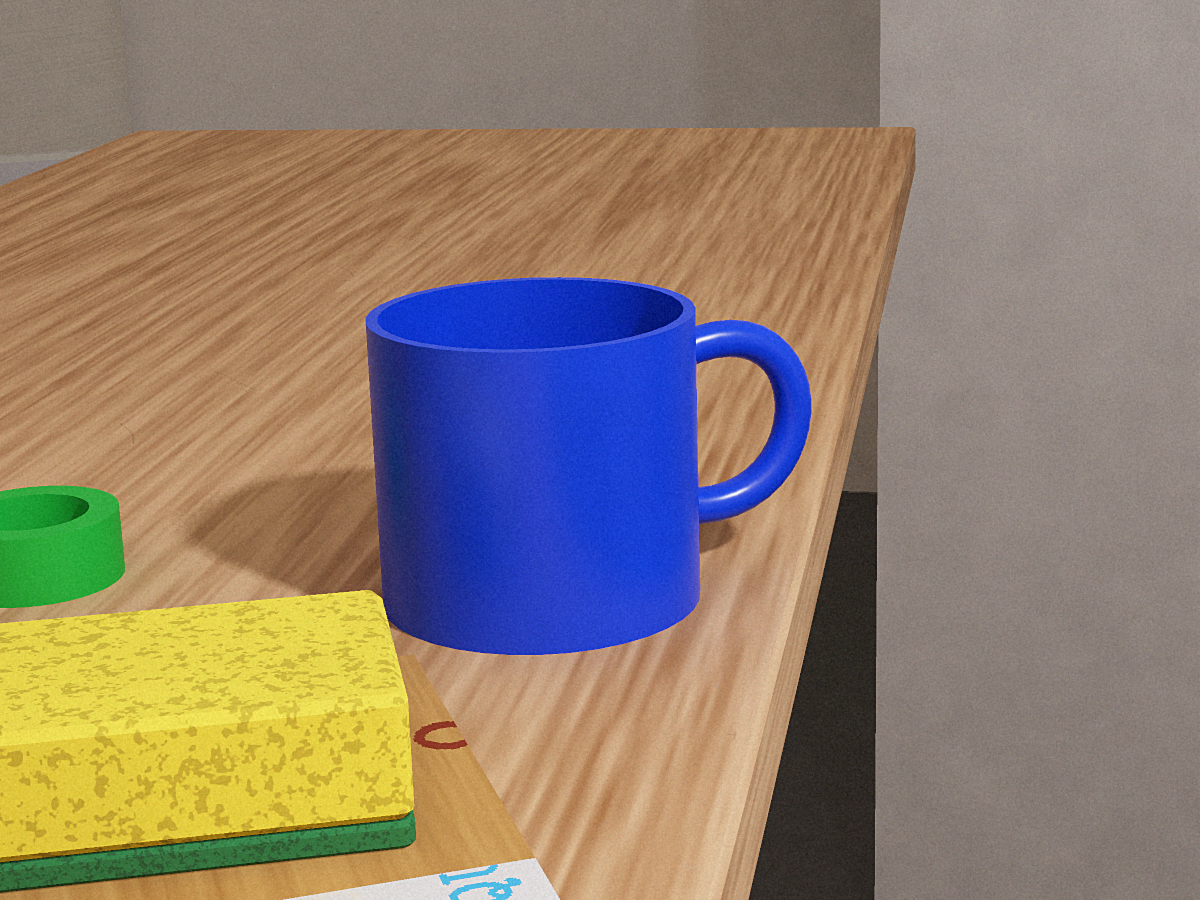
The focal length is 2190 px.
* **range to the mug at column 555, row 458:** 0.53 m
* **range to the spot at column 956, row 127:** 2.00 m
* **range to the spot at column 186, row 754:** 0.42 m
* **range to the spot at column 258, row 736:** 0.43 m
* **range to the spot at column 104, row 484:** 0.69 m
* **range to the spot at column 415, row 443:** 0.54 m
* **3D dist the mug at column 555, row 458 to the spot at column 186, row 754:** 0.14 m
